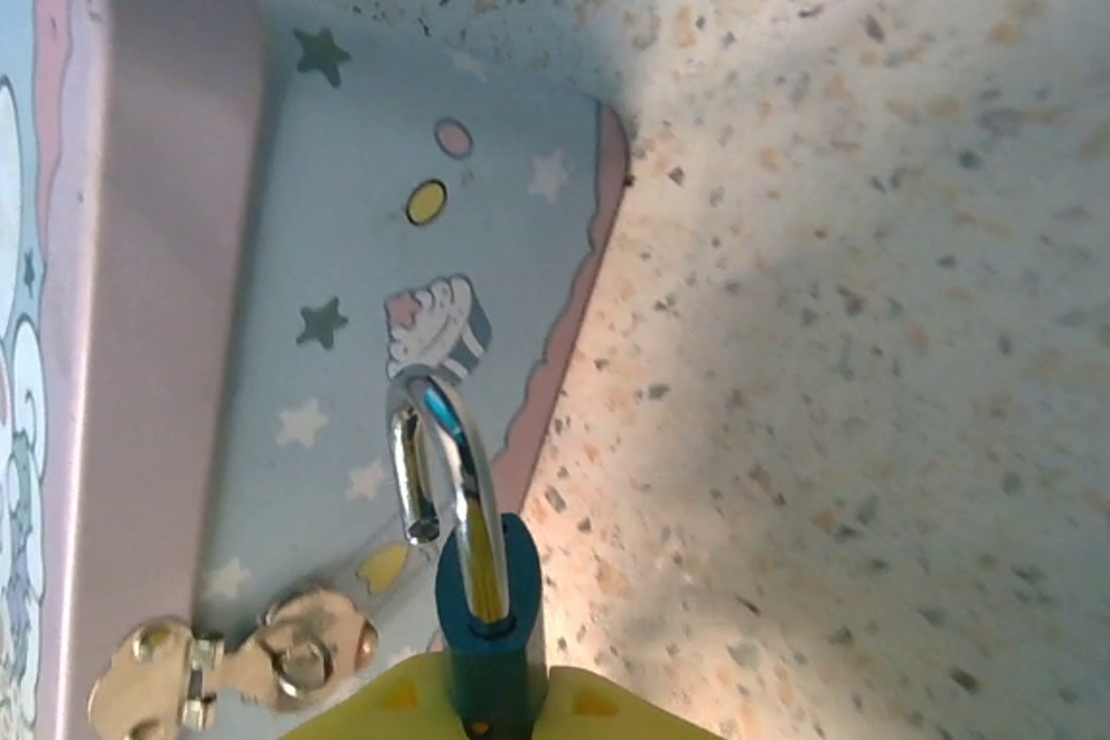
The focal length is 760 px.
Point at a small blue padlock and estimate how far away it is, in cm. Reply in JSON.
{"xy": [486, 590], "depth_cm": 7.6}
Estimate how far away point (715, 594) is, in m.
0.107
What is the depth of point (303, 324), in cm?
8.9
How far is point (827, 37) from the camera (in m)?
0.091
